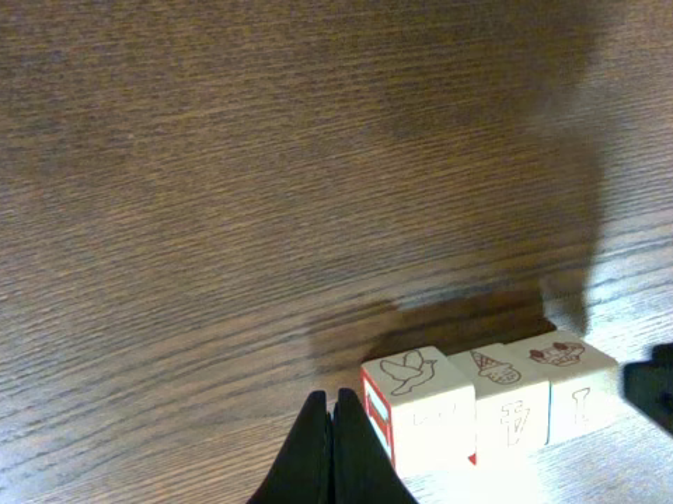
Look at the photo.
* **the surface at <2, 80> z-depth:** 12 centimeters
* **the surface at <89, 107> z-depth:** 13 centimeters
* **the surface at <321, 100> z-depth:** 14 centimeters
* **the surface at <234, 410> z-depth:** 16 centimeters
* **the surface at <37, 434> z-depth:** 14 centimeters
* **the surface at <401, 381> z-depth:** 16 centimeters
